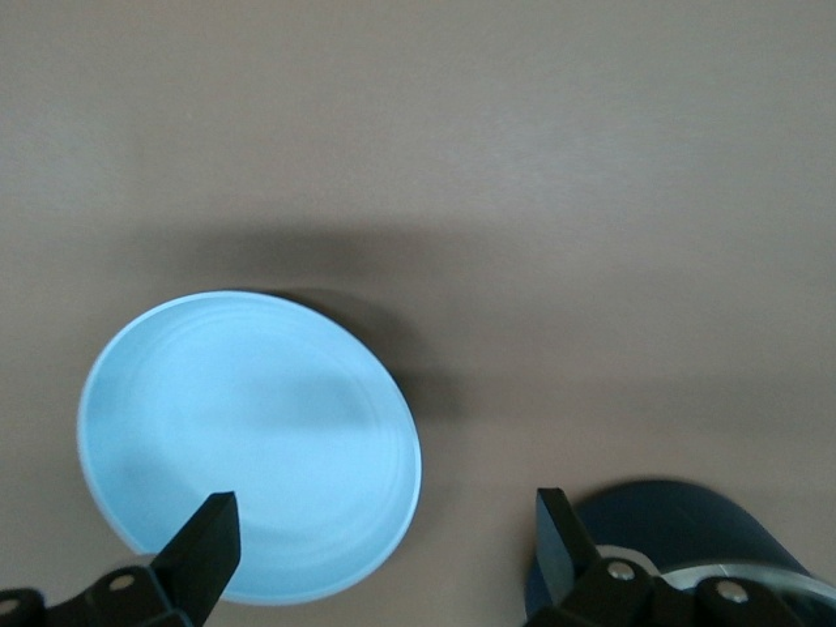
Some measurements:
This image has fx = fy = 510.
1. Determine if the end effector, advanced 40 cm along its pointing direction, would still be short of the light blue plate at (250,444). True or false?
False.
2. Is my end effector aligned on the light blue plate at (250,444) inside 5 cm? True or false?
False.
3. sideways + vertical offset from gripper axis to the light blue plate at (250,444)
9.4 cm left, then 3.7 cm down.
